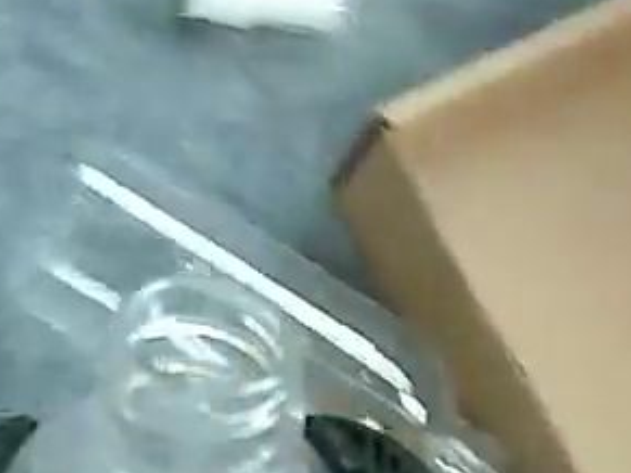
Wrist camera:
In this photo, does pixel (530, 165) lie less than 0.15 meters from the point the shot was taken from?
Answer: No
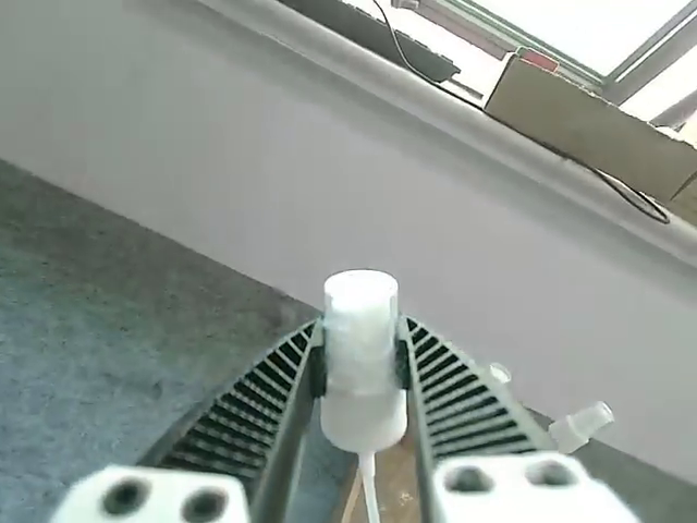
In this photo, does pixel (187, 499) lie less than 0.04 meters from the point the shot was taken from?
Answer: No
